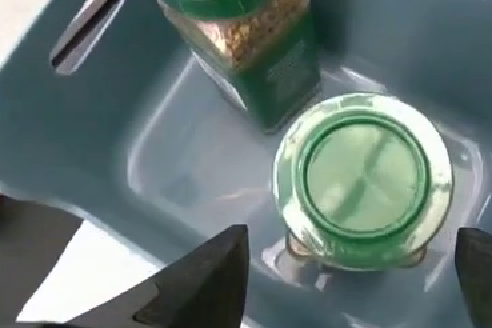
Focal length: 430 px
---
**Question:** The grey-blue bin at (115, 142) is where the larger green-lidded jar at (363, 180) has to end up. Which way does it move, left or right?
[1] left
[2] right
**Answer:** 1

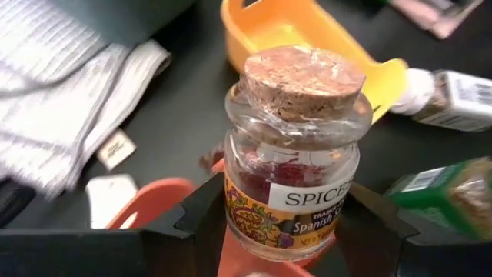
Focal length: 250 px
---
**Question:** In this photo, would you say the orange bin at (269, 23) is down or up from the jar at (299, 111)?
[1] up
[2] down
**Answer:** 1

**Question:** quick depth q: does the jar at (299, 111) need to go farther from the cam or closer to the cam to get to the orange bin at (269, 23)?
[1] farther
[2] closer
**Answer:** 1

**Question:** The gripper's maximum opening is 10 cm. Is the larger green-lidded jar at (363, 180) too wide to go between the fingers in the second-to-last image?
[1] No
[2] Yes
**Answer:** 1

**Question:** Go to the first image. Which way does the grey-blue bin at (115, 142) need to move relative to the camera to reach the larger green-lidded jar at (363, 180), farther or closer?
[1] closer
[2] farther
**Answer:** 1

